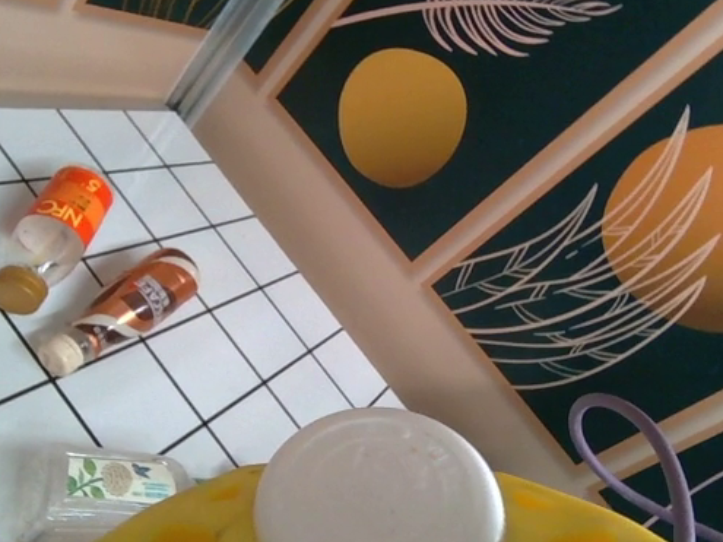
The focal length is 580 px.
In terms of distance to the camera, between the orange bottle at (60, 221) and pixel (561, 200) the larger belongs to pixel (561, 200).
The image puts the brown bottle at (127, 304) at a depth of 494 mm.
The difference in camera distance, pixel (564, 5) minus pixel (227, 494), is 577 mm.
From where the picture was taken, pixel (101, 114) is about 712 mm away.
